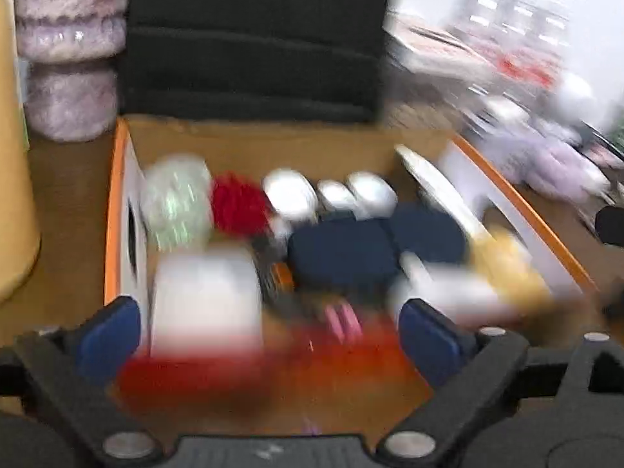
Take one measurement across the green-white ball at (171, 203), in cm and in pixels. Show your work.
Real span ≈ 4.7 cm
Edges: (143, 204), (209, 203)
Span in pixels = sqrt((209 - 143)^2 + (204 - 203)^2) = 66 px
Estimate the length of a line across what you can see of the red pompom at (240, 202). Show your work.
Real span ≈ 4.8 cm
Edges: (240, 176), (240, 238)
Span in pixels = 238 - 176 = 62 px
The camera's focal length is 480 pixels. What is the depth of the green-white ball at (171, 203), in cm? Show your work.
Depth = focal length * real span / span in pixels = 480 * 4.7 / 66 = 34.2 cm
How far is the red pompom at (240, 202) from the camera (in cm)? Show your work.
Depth = focal length * real span / span in pixels = 480 * 4.8 / 62 = 37.2 cm
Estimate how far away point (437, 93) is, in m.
0.471
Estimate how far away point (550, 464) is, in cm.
4.9
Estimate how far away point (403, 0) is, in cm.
53.0
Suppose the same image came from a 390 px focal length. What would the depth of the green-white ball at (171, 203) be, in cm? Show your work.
Depth = focal length * real span / span in pixels = 390 * 4.7 / 66 = 27.8 cm
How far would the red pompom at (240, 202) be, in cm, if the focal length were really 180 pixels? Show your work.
Depth = focal length * real span / span in pixels = 180 * 4.8 / 62 = 13.9 cm
